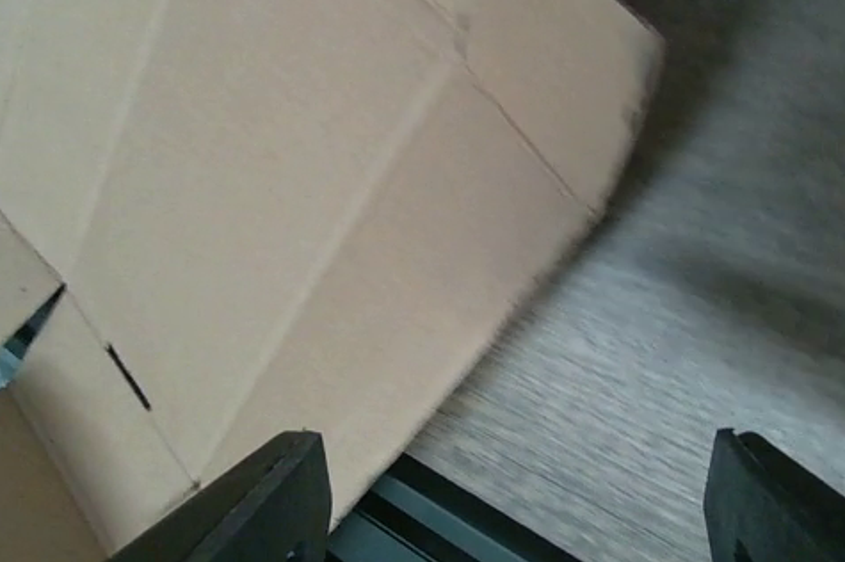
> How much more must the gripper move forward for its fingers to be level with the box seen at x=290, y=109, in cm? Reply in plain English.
The box seen at x=290, y=109 lies ahead of the gripper tips, along the gripper axis, by 10.4 centimetres.
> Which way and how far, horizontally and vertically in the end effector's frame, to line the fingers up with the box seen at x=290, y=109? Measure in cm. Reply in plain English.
The in-plane displacement from the gripper axis to the box seen at x=290, y=109 amounts to 5.9 centimetres left and 2.2 centimetres up.
